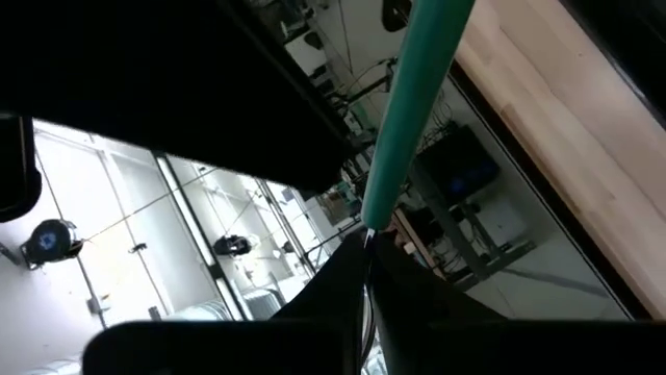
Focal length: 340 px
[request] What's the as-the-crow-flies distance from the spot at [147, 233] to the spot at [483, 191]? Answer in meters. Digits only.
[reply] 3.312
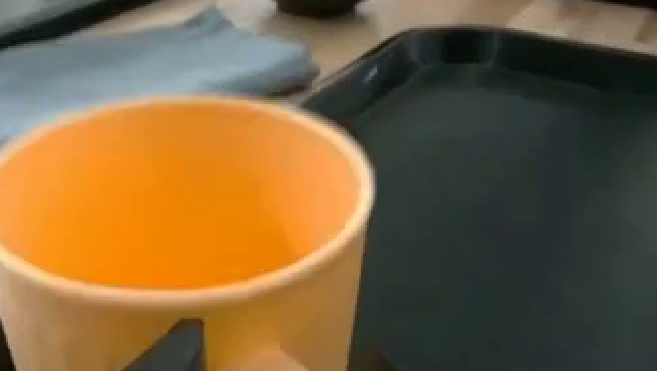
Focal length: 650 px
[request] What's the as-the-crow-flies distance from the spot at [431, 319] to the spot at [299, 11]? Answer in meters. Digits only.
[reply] 0.352
